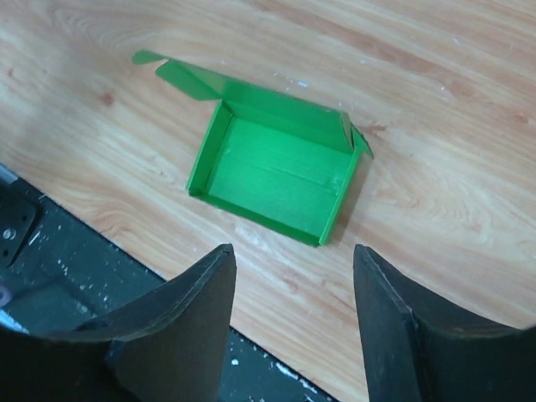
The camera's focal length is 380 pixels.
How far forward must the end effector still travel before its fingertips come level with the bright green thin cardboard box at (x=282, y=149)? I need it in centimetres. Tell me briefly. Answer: About 16.6cm.
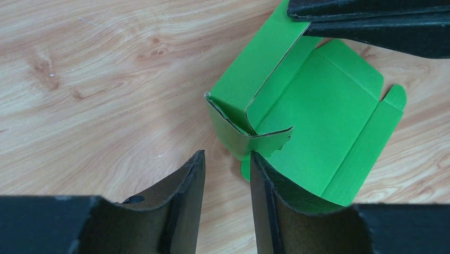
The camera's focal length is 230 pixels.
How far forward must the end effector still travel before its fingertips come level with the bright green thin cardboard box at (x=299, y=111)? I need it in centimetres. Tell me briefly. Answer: About 5.9cm.
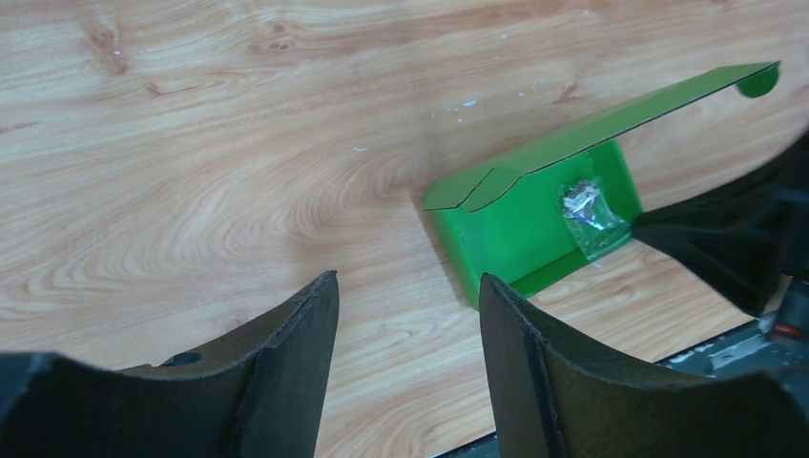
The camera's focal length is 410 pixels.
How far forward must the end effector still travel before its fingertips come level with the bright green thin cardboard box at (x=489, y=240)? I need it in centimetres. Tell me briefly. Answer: About 8.5cm.
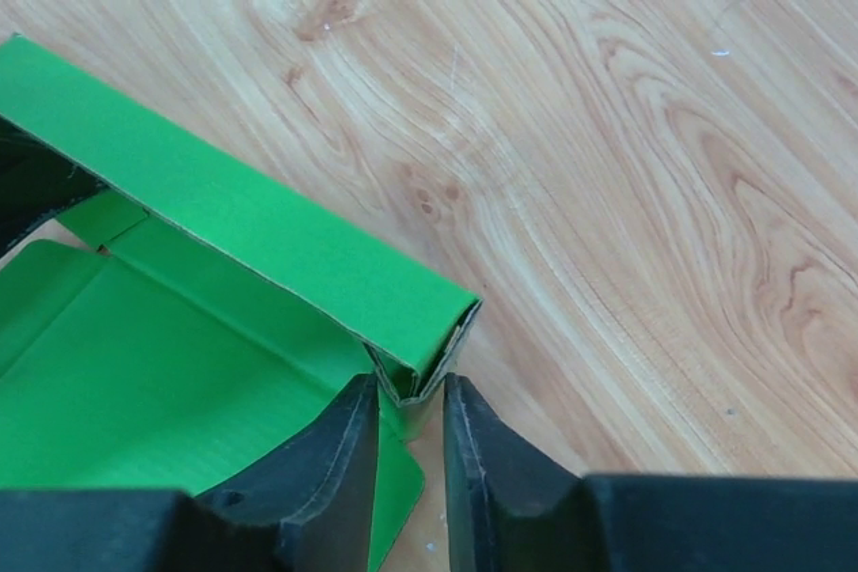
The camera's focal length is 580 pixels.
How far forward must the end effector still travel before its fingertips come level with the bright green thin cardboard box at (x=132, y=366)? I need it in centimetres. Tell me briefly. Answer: About 3.0cm.
